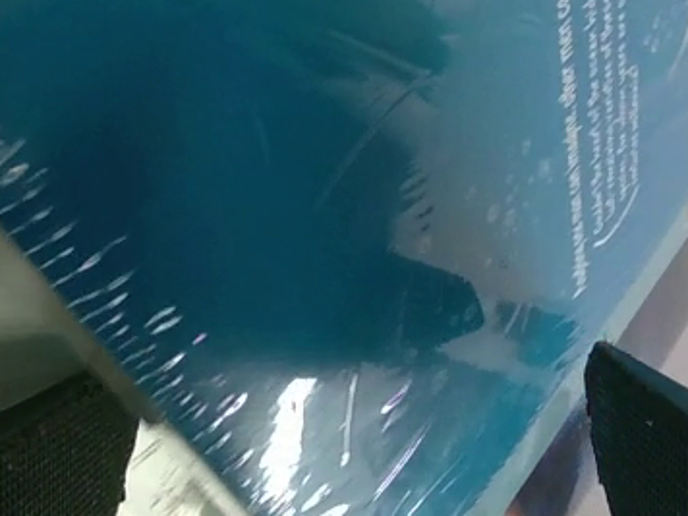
### Does the camera see pixel (333, 37) from a shorter distance than pixel (518, 308)?
(A) No
(B) Yes
B

### Is pixel (238, 426) set back farther from the camera than pixel (242, 22)?
(A) Yes
(B) No
A

### what is distance of pixel (480, 401) to the camera
(A) 75mm
(B) 145mm
B

### Pixel (298, 242) is how far from the camera?
(A) 56mm
(B) 88mm
B

### Estimate depth: pixel (258, 169).
(A) 40mm
(B) 21mm
(C) 11mm
(D) 79mm
D

### Next, the distance between pixel (242, 22) and pixel (518, 308).
(A) 417mm
(B) 149mm
(C) 249mm
(D) 89mm
D

### What's the length of the vector from pixel (298, 242) to pixel (238, 426)?
(A) 43mm
(B) 25mm
(C) 75mm
B

